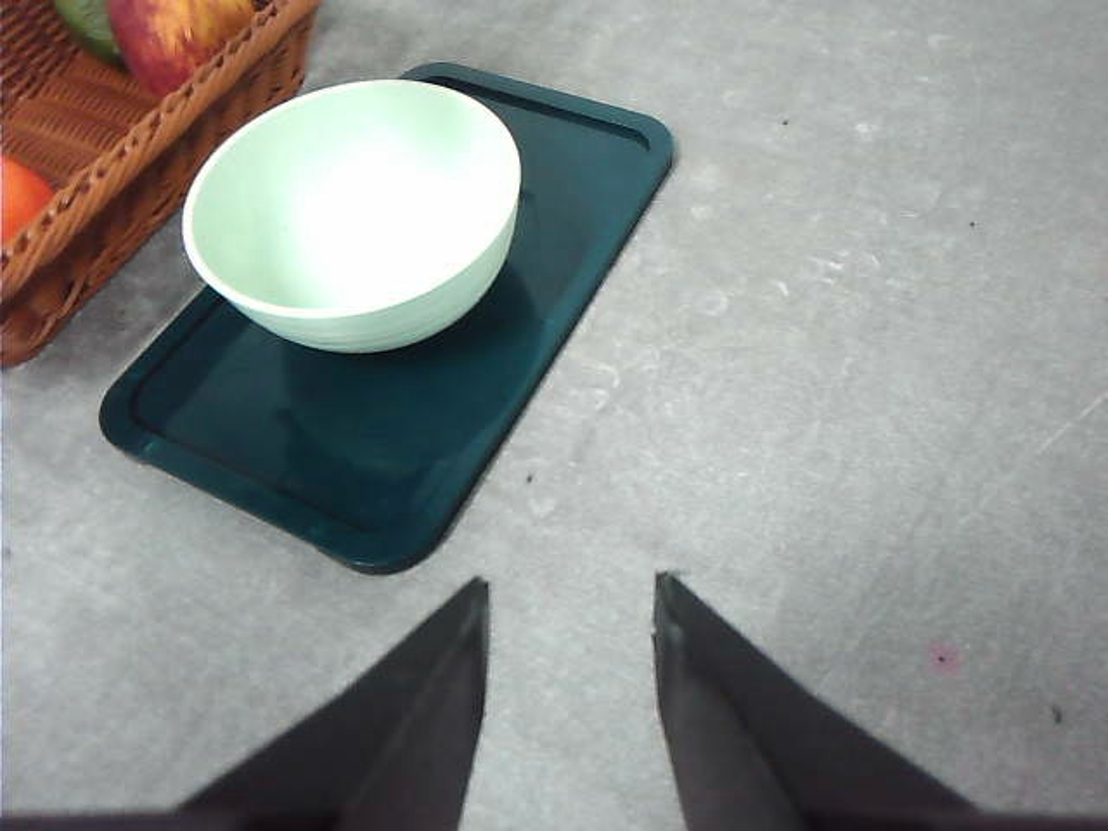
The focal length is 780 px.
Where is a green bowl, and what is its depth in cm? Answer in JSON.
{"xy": [352, 217], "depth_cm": 36.2}
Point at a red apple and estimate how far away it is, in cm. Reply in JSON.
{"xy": [163, 35], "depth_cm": 37.3}
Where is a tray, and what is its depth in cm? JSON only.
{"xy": [355, 450], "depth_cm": 31.5}
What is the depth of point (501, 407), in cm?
32.0
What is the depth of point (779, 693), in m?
0.087
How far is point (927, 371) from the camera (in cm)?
32.4
